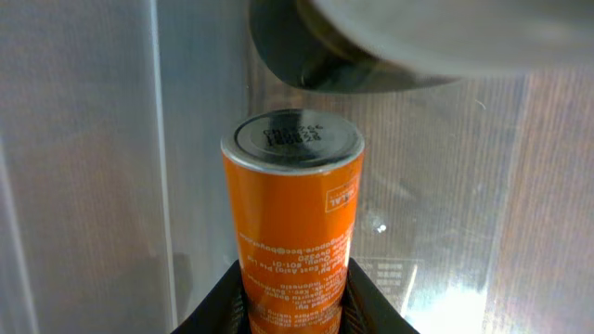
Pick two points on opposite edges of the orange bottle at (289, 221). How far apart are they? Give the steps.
Real span ≈ 2.5 cm
Edges: (235, 222), (354, 220)
Apparent span = √((354 − 235)² + (222 − 220)²) = 119 px
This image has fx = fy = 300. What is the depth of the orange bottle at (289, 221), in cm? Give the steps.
Depth = focal length × real span / apparent span = 300 × 2.5 / 119 = 6.3 cm
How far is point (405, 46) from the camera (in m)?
0.12
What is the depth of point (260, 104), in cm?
12.7
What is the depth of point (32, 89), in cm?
13.2
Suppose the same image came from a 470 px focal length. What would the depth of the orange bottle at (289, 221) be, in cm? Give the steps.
Depth = focal length × real span / apparent span = 470 × 2.5 / 119 = 9.9 cm
